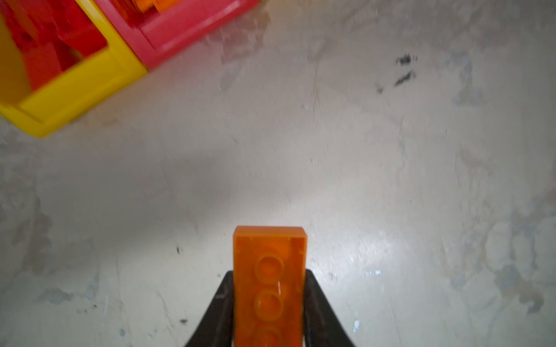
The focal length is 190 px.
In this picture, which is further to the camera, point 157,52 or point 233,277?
point 157,52

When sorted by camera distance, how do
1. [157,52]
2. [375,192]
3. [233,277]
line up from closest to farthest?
[233,277], [157,52], [375,192]

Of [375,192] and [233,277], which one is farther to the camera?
[375,192]

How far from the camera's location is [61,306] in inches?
7.77

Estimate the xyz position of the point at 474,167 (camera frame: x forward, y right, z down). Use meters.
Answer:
(0.189, 0.201, 0.000)

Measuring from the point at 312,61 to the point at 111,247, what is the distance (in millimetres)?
274

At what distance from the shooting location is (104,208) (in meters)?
0.201

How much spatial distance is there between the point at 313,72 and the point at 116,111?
0.211m

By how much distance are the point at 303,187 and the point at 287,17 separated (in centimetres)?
16.8

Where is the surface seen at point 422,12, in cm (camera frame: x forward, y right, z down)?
(19.9, 15.9, -15.0)

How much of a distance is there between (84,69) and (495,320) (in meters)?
0.422

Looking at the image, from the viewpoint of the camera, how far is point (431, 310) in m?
0.183

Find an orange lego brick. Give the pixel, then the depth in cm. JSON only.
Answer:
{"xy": [270, 255], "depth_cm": 7.2}

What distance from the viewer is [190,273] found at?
0.636ft

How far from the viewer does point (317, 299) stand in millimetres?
67

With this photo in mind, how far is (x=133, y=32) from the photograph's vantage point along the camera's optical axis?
0.158 m

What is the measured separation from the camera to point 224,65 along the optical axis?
0.205 m

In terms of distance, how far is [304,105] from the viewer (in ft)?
0.652
